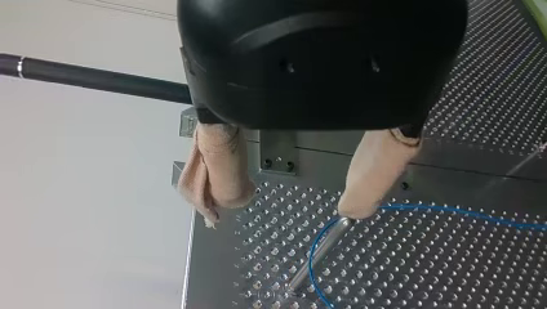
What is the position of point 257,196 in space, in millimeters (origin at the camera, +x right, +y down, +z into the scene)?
(-26, 37, 485)

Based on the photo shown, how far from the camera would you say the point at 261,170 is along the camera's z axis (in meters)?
0.507

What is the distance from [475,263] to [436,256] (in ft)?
0.180

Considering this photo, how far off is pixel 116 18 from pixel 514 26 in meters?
0.905

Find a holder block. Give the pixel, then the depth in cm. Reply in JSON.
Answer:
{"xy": [278, 151], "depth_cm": 53.0}

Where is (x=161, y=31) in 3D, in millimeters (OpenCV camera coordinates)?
(-198, -232, 673)

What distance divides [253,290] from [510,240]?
0.375m

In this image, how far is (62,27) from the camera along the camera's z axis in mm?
618

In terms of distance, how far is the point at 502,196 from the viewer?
59.6cm

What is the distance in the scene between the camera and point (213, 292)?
40.3 cm

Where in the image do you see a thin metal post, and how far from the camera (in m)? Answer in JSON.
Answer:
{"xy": [316, 256], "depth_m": 0.354}

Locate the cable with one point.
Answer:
[449,210]

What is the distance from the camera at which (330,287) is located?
43.9cm

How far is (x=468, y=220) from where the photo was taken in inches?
21.64

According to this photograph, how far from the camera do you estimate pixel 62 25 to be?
620 mm

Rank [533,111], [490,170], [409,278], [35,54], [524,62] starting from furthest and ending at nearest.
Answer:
[524,62], [533,111], [490,170], [35,54], [409,278]

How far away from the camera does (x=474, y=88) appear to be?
75.4 cm

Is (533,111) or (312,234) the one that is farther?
(533,111)

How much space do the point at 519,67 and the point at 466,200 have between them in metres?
0.453

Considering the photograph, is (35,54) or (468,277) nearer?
(468,277)
